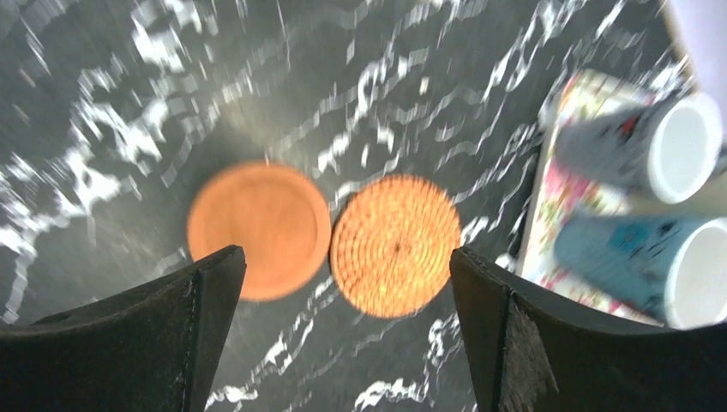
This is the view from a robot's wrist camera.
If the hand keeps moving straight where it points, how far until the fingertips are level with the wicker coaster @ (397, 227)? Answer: approximately 8.5 centimeters
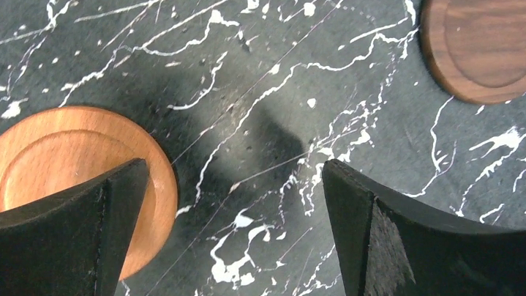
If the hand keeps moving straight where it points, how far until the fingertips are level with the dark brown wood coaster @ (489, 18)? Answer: approximately 7.7 centimeters
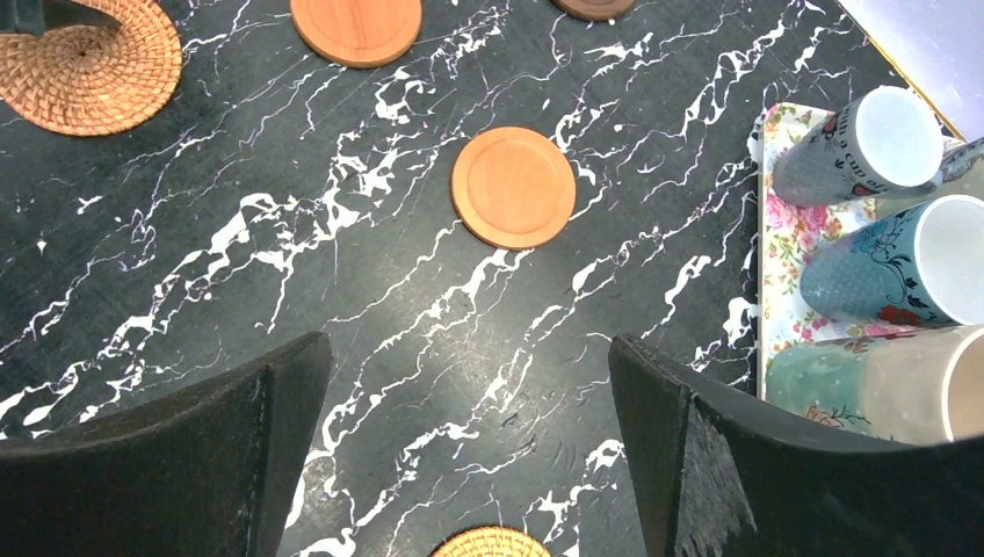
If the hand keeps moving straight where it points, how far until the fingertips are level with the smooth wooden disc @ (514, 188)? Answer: approximately 19.9 centimeters
